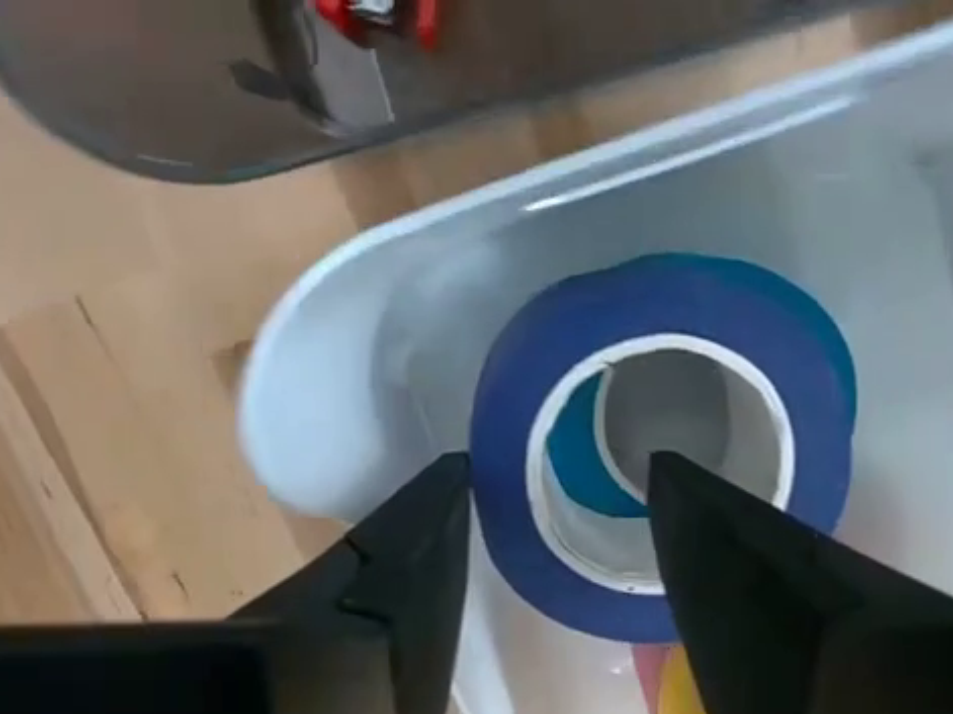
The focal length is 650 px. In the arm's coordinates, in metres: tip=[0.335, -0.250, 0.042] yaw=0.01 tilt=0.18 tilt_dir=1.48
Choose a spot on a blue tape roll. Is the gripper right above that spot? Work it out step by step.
Blue tape roll: at (514, 433)
Where the gripper would land: (564, 468)
Error right in the image ≈ -0.009 m
Error up in the image ≈ 0.010 m
Image right, in the arm's axes = (cos(yaw), sin(yaw)) = (cos(0.01), sin(0.01)) = (1.000, 0.010)
Image up, in the arm's axes = (-sin(yaw), cos(yaw)) = (-0.010, 1.000)
Move = error right · image right + error up · image up = -0.009 · (1.000, 0.010) + 0.010 · (-0.010, 1.000) = (-0.009, 0.010) m
Goal = tip + move = (0.335, -0.250) + (-0.009, 0.010) = (0.326, -0.240) m
Length of the move = √((-0.009)² + 0.010²) = 0.013 m
Lined up (within 0.02 m)? 0.013 < 0.02, so yes
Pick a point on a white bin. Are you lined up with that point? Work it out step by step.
White bin: at (308, 385)
Where the gripper would land: (564, 468)
Error right in the image ≈ -0.035 m
Error up in the image ≈ 0.021 m
Image right, in the arm's axes = (cos(yaw), sin(yaw)) = (cos(0.01), sin(0.01)) = (1.000, 0.010)
Image up, in the arm's axes = (-sin(yaw), cos(yaw)) = (-0.010, 1.000)
Move = error right · image right + error up · image up = -0.035 · (1.000, 0.010) + 0.021 · (-0.010, 1.000) = (-0.035, 0.021) m
Goal = tip + move = (0.335, -0.250) + (-0.035, 0.021) = (0.300, -0.229) m
Length of the move = √((-0.035)² + 0.021²) = 0.041 m
Lined up (within 0.02 m)? 0.041 ≥ 0.02, so no
